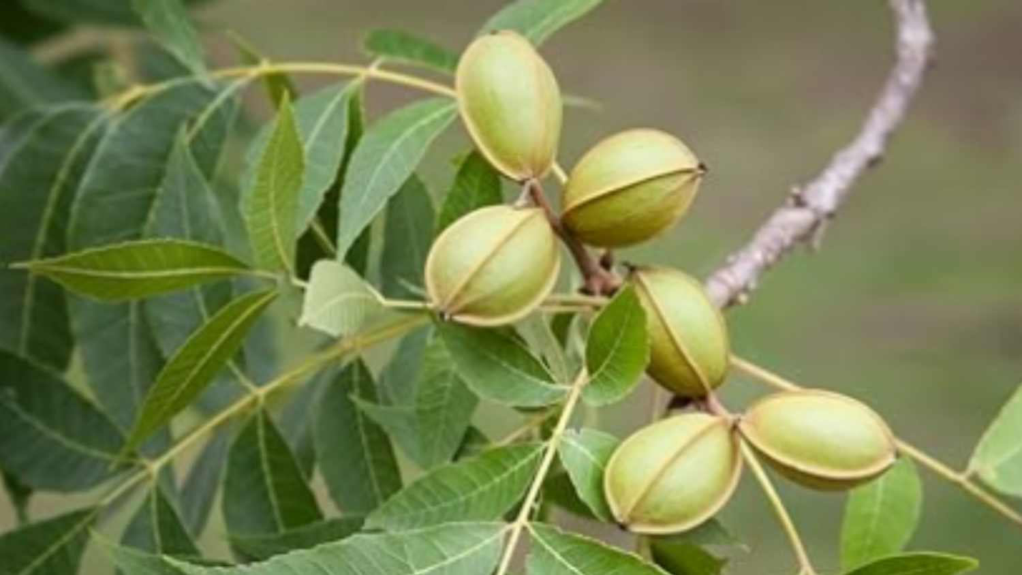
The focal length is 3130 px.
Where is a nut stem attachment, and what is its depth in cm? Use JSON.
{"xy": [574, 246], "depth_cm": 81.1}
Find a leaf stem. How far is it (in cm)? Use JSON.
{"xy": [288, 67], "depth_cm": 92.1}
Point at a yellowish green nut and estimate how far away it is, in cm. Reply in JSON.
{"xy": [819, 438], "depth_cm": 77.3}
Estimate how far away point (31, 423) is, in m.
0.900
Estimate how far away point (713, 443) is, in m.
0.763
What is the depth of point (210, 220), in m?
0.898
